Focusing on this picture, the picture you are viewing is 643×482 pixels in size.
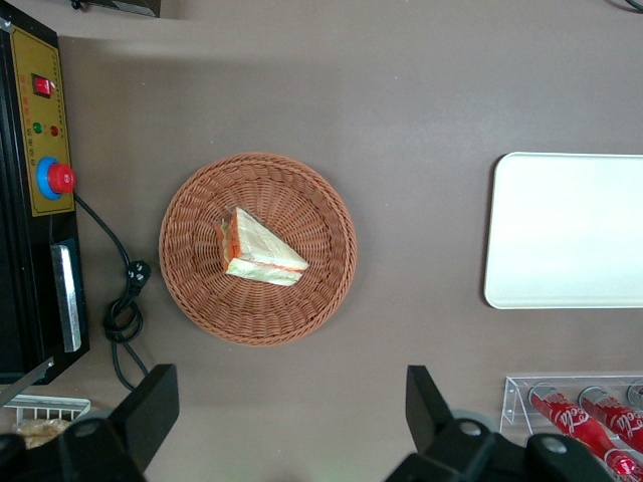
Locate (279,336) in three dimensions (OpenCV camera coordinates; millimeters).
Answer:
(-70, 142, 611)

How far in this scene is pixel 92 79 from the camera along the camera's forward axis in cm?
57.4

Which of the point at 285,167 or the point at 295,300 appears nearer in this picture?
the point at 285,167

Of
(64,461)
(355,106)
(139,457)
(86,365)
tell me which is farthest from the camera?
(86,365)

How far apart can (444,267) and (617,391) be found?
41.9cm

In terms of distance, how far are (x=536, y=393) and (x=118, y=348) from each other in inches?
28.94

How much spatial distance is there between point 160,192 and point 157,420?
1.772 ft

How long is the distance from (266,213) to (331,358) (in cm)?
27.6

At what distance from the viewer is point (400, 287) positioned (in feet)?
2.17

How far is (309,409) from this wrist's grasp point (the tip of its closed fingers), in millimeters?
581

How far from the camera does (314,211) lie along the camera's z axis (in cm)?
61.4

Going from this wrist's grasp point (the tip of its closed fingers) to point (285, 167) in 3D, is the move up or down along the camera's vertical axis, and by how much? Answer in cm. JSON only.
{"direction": "up", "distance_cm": 16.6}

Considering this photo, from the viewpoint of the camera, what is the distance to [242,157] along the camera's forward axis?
55.4cm

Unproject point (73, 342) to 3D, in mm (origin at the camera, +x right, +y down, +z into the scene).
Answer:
(-348, 134, 538)

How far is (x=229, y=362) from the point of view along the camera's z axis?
0.67 m

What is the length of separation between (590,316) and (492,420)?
257 millimetres

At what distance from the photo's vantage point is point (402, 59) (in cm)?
59.7

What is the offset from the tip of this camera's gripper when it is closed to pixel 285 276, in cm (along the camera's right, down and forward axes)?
(-4.6, -0.6, 43.1)

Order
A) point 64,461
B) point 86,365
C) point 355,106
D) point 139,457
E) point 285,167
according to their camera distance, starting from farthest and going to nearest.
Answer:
point 86,365, point 355,106, point 285,167, point 139,457, point 64,461

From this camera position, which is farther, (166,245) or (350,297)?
(350,297)

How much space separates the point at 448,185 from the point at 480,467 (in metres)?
0.59

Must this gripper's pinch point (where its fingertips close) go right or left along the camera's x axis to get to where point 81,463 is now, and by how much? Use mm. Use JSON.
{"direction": "left", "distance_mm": 44}

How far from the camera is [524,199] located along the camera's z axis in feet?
2.12

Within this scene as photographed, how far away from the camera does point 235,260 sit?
0.50 meters

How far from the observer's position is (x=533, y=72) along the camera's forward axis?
0.61 m

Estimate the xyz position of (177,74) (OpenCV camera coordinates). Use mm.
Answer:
(-220, -257, 580)

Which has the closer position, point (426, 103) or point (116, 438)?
point (116, 438)
